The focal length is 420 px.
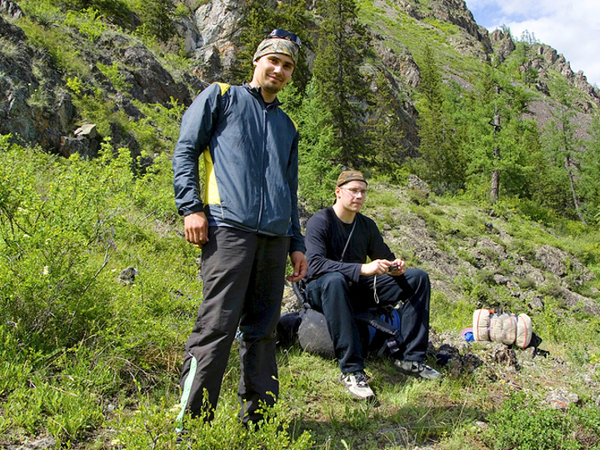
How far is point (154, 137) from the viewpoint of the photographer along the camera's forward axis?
1246cm

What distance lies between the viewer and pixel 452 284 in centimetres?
1274

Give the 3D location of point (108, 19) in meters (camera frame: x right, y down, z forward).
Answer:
(-10.23, -11.03, 23.17)

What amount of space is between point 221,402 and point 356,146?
70.9 ft

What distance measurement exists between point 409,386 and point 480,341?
164cm

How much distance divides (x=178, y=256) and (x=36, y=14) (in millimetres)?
13005

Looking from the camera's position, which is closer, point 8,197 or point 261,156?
point 261,156

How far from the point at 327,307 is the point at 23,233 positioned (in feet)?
7.21

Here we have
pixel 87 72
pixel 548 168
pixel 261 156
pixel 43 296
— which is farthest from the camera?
pixel 548 168

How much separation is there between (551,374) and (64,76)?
1303cm

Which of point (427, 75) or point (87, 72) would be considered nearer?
point (87, 72)

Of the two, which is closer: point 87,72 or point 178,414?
point 178,414

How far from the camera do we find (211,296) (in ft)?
7.09

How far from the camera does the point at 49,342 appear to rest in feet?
9.01

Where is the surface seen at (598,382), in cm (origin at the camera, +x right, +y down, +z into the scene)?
(264, 139, 364)

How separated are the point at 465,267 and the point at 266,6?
77.3 feet

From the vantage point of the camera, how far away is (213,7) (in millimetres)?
32048

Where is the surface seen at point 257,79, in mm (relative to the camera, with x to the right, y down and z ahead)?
(-252, -864, 2531)

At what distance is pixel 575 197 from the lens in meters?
36.4

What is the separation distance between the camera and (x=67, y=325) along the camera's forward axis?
288 cm

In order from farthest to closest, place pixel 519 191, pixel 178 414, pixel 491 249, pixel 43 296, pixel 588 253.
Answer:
pixel 519 191 → pixel 588 253 → pixel 491 249 → pixel 43 296 → pixel 178 414

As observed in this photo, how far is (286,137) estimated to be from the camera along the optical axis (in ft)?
8.40

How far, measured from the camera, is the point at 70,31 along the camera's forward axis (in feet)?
50.7
